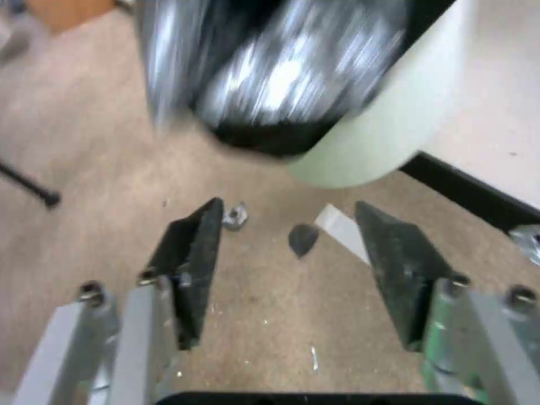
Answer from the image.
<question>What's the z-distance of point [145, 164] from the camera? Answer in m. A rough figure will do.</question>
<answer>The distance between the lens and point [145, 164] is 0.73 m.</answer>
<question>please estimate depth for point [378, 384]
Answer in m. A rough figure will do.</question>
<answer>Point [378, 384] appears at a camera distance of 0.41 m.</answer>
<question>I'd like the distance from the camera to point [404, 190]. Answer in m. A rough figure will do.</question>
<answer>The range from the camera to point [404, 190] is 0.58 m.</answer>
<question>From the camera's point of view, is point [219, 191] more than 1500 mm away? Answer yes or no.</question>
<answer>no</answer>
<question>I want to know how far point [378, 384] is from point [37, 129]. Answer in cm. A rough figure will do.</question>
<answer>Between point [378, 384] and point [37, 129], the distance is 110 cm.</answer>
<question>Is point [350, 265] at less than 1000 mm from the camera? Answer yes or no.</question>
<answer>yes</answer>
